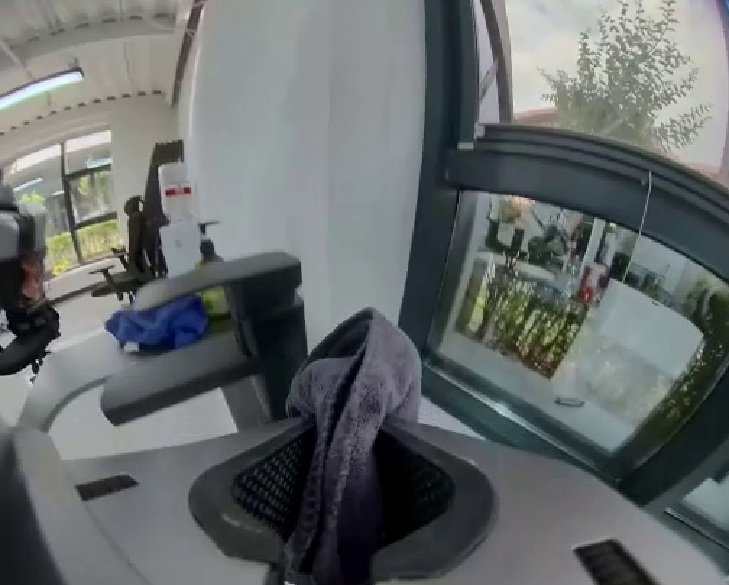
Question: From this vantage point, how far off is the spot at pixel column 454, row 204?
Answer: Maybe 490 mm.

Question: What's the distance to the spot at pixel column 521, row 300 from the camera position?
Answer: The spot at pixel column 521, row 300 sits about 483 mm away.

Question: camera to the spot at pixel column 412, row 291 distance pls
Answer: The depth is 519 mm.

